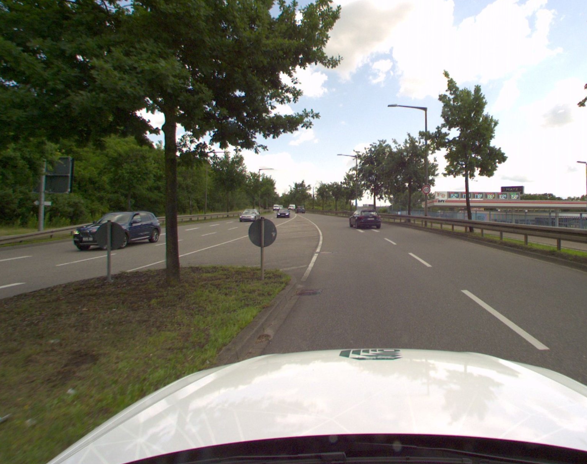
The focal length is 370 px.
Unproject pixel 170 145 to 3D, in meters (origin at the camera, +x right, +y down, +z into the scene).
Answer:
(-2.25, -1.64, 7.58)

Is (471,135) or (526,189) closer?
(471,135)

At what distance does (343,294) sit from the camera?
23.3 feet

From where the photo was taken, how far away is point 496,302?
221 inches

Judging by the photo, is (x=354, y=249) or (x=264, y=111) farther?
(x=354, y=249)

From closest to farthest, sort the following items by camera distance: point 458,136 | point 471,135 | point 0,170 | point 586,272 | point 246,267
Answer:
point 586,272 → point 246,267 → point 471,135 → point 458,136 → point 0,170

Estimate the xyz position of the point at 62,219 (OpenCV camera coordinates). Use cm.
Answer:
(-1787, -113, 3390)

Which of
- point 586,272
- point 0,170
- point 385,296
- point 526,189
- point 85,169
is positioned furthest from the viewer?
point 526,189

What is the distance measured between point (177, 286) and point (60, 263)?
369 inches

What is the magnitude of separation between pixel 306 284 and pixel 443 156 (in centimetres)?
1483

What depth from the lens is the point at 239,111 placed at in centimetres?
779

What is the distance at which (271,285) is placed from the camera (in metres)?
7.42

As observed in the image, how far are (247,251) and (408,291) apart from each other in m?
9.28

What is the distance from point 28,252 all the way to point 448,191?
4355cm

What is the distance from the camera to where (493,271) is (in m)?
8.14

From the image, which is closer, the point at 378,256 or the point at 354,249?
the point at 378,256

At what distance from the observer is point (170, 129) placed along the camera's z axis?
24.7 feet

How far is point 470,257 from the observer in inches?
417

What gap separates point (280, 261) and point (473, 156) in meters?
10.9

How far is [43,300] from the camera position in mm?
7455

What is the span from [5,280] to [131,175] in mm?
21885

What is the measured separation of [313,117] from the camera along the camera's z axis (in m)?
9.07

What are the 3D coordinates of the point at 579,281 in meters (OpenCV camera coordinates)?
(5.66, 1.01, 6.50)
